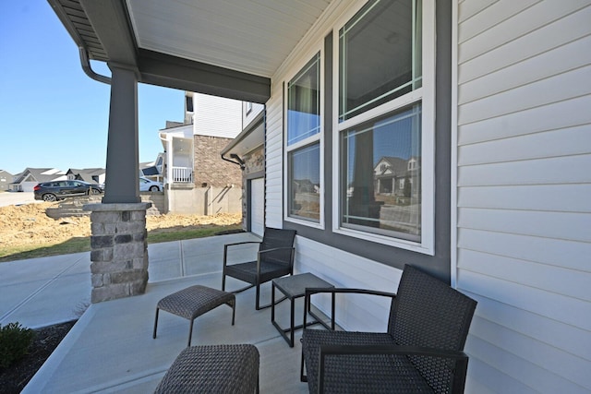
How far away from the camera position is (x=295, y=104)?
3.61 metres

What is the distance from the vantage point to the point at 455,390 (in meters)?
1.05

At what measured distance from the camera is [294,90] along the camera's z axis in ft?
12.0

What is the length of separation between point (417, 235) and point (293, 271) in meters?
1.91

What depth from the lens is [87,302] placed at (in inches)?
121

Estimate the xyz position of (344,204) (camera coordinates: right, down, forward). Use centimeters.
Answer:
(52, 8, 250)

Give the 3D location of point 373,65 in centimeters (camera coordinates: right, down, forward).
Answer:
(74, -124, 223)

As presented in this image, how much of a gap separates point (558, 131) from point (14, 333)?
394cm

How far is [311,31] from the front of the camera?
2947 millimetres

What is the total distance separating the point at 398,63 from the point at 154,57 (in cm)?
338

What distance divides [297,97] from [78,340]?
379 centimetres

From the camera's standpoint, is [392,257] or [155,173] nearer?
[392,257]

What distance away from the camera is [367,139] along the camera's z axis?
2.23 metres

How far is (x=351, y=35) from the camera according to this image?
7.97ft

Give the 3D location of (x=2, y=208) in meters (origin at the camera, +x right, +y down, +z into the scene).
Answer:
(-12.82, 0.48, 10.30)

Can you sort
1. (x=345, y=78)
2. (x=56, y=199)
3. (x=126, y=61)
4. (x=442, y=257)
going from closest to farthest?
(x=442, y=257) → (x=345, y=78) → (x=126, y=61) → (x=56, y=199)

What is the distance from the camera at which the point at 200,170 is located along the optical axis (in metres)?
12.7

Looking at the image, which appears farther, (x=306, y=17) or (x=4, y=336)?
(x=306, y=17)

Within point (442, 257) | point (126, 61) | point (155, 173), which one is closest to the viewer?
point (442, 257)

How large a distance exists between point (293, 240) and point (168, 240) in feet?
17.1

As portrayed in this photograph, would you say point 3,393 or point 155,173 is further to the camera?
point 155,173

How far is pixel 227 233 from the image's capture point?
7.94 meters

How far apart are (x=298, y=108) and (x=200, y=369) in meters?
3.23
